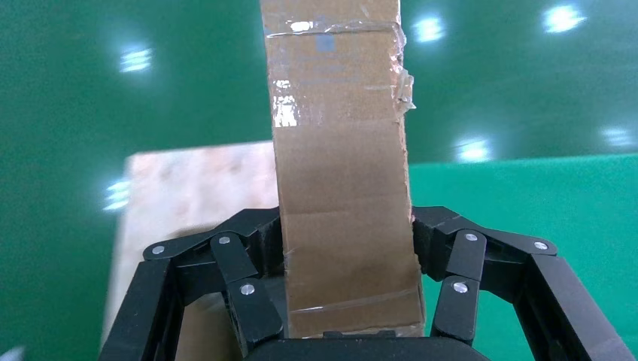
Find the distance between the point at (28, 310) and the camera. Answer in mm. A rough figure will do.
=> 561
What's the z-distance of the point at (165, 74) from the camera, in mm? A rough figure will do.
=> 662
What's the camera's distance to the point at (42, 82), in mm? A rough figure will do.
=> 661
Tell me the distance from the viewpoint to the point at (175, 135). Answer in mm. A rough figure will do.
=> 631
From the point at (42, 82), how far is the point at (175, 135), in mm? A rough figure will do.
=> 310
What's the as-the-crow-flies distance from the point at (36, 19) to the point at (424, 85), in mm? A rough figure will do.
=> 830
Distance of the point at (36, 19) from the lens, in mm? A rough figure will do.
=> 695
